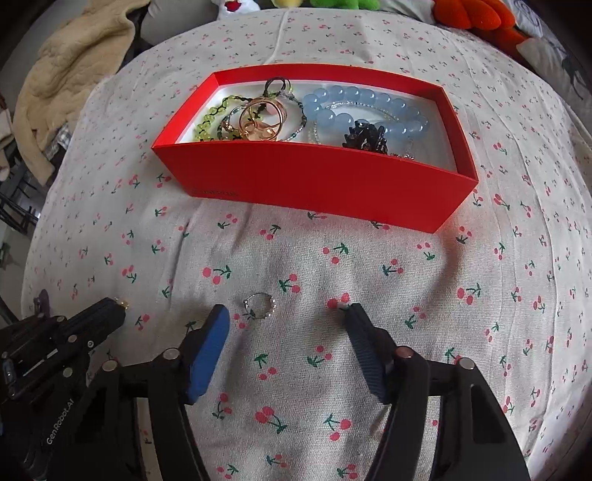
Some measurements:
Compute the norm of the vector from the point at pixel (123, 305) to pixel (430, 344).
204 millimeters.
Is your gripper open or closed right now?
open
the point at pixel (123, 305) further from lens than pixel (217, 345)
Yes.
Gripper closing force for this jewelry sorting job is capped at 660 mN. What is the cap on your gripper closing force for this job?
660 mN
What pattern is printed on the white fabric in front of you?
red cherries with green leaves
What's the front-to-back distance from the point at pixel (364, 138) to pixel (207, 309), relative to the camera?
27 millimeters.
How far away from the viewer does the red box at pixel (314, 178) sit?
110 millimeters.
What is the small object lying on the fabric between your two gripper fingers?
a small silvery ring
